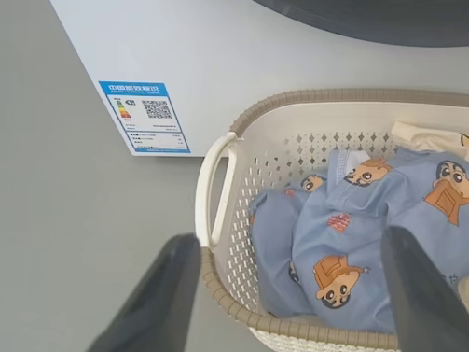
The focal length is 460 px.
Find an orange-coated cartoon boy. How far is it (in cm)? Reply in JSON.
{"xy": [336, 274], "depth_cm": 37.3}
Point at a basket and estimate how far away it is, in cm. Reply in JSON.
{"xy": [282, 138], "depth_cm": 45.2}
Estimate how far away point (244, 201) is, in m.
0.43
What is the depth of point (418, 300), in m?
0.08
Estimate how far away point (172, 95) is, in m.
0.46
